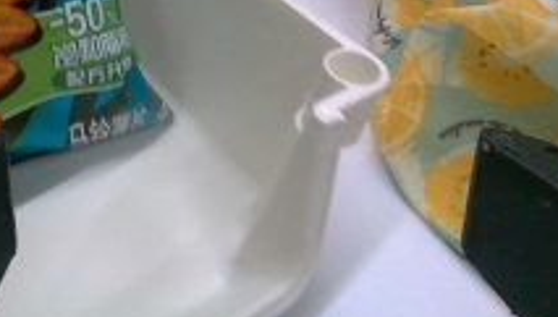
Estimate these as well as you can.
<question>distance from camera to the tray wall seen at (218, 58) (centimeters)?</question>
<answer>about 22.2 centimeters</answer>
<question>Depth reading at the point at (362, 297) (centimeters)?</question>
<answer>about 21.8 centimeters</answer>
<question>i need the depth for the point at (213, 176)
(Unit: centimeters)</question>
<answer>about 23.4 centimeters</answer>
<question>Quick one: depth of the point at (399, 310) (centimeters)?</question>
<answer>about 21.9 centimeters</answer>
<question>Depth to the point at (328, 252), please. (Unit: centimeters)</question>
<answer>about 22.8 centimeters</answer>
